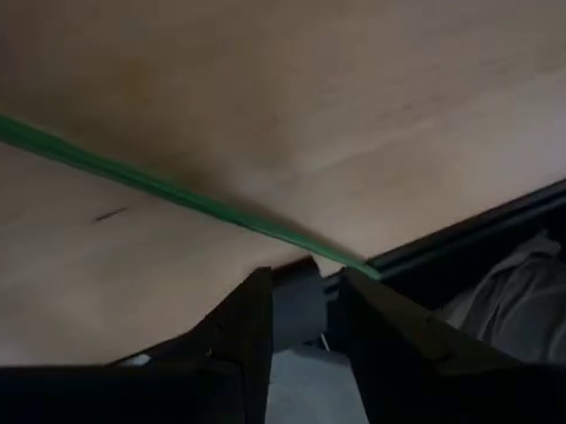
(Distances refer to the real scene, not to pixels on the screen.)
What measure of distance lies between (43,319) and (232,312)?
0.090 m

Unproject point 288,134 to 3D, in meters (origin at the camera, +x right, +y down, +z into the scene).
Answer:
(0.001, -0.021, 0.105)

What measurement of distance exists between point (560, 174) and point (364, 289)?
6.04 inches

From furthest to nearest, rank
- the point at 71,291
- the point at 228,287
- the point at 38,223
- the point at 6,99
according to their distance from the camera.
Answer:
the point at 228,287, the point at 71,291, the point at 38,223, the point at 6,99

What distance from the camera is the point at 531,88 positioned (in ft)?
0.419

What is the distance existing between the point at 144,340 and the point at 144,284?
42 millimetres

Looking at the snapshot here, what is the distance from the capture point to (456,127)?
12.9 centimetres

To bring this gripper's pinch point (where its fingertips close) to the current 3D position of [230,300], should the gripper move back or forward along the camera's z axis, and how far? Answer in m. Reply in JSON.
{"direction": "back", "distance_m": 0.031}

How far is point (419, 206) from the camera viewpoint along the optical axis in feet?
0.520

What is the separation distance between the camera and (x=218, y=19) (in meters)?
0.076

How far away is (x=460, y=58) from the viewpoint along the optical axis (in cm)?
10.7

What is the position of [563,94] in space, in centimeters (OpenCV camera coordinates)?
(9.9, -4.2, 13.7)

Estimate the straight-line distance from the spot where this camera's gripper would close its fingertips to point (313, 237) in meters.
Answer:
0.039

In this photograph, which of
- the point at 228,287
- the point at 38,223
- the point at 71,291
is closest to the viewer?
the point at 38,223

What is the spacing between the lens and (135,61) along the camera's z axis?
0.076 meters

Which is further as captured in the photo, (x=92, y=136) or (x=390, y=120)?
(x=390, y=120)

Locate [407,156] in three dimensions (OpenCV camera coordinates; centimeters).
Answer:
(4.2, -1.9, 13.1)

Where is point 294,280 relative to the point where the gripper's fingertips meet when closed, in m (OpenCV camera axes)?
(-0.003, 0.007, 0.039)

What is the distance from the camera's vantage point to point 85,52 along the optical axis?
71 millimetres

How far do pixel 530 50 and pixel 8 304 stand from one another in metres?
0.175

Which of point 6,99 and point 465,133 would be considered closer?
point 6,99

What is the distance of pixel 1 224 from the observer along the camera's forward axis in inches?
3.63

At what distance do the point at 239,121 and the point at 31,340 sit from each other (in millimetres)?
109

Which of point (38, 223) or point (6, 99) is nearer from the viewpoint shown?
point (6, 99)

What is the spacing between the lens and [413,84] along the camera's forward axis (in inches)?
4.23

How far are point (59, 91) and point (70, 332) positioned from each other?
0.318 feet

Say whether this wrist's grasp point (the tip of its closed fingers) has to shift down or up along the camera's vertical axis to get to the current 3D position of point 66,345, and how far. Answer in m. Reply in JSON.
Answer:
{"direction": "down", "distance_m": 0.030}
